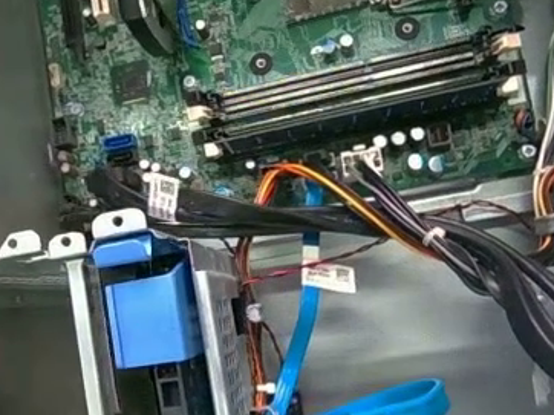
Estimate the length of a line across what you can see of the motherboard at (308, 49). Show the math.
True span ≈ 24.7 cm
Opposite edges: (46, 55), (519, 45)
Span in pixels = sqrt((519 - 46)^2 + (55 - 45)^2) = 473 px
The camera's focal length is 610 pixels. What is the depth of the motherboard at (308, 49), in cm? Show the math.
Distance from the camera = focal length * true span / span in pixels = 610 * 24.7 / 473 = 31.9 cm
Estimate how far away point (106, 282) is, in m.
0.191
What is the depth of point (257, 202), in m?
0.278
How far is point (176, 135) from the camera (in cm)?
32.8
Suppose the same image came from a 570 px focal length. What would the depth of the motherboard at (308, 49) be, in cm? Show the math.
Distance from the camera = focal length * true span / span in pixels = 570 * 24.7 / 473 = 29.8 cm
